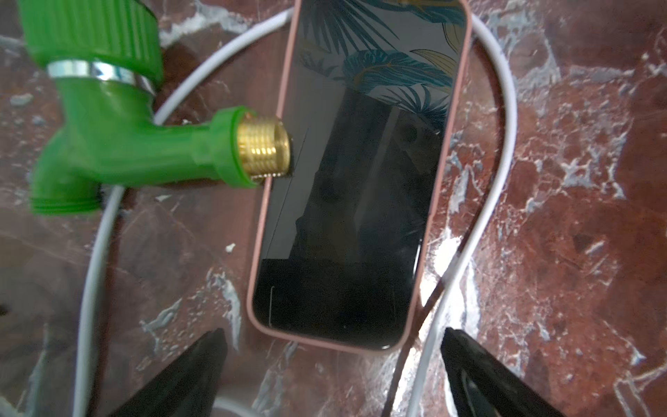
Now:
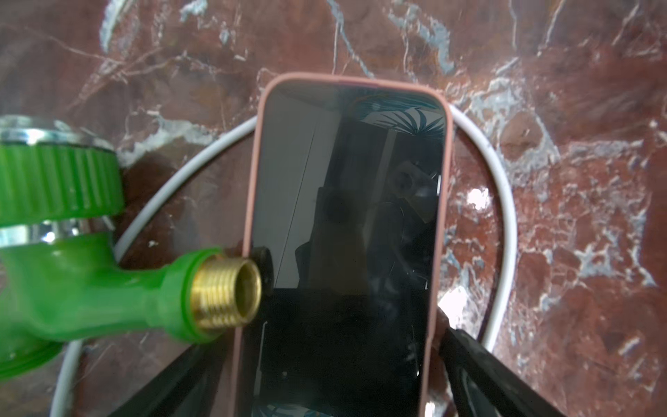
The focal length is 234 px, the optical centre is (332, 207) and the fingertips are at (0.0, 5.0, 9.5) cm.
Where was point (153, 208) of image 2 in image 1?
[188, 87]
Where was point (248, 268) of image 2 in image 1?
[281, 135]
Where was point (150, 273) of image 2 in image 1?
[195, 127]
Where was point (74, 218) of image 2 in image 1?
[126, 67]
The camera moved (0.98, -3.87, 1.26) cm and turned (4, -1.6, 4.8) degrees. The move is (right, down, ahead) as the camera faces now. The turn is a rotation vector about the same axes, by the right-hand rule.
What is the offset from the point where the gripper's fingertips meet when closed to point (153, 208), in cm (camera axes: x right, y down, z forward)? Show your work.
In image 1: (188, 87)
Lens distortion: small, but non-square pixels can throw off triangulation
Depth by eye ~ 9.9 cm
Right of the camera = (x - centre x) * depth / focal length = (153 - 332) * 9.9 / 234 = -7.6 cm
Down from the camera = (y - centre y) * depth / focal length = (208 - 207) * 9.9 / 234 = 0.0 cm
From the fingertips = (right, down, depth) - fingertips = (-7.6, 0.0, 9.9) - (0.0, 5.0, 9.5) = (-7.6, -5.0, 0.4) cm
Between the fingers? no
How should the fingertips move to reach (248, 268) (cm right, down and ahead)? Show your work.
In image 1: (281, 135)
Lens distortion: small
With the camera's turn undone = (281, 135) rotated by (-4, 1.6, -4.8) degrees = (284, 157)
Parallax in y = 157 - 268 = -111 px
Pixels from centre = 157 - 207 = -50 px
Depth = (focal length * move down - pixels from centre * move ahead) / parallax = (234 * (-3.87) - (-50) * 1.26) / (-111) = (-905.58 - (-63)) / (-111) = -842.58 / (-111) = 7.6 cm
Right of the camera = (x - centre x) * depth / focal length = (248 - 332) * 7.6 / 234 = -2.7 cm
Down from the camera = (y - centre y) * depth / focal length = (268 - 207) * 7.6 / 234 = 2.0 cm
From the fingertips = (right, down, depth) - fingertips = (-2.7, 2.0, 7.6) - (0.0, 5.0, 9.5) = (-2.7, -3.0, -1.9) cm
Between the fingers? no
